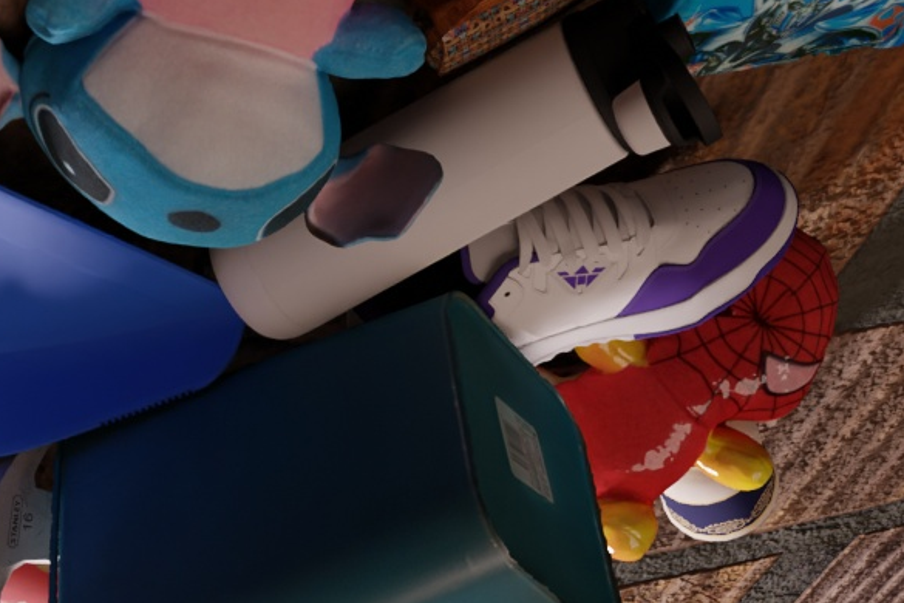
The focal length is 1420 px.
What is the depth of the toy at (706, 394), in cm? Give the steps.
Edge pixels: (588, 466), (837, 307)
Physical size ≈ 17.3 cm
Apparent size = sqrt((837 - 588)^2 + (466 - 307)^2) = 295 px
Distance = focal length * physical size / apparent size = 1420 * 17.3 / 295 = 83.3 cm
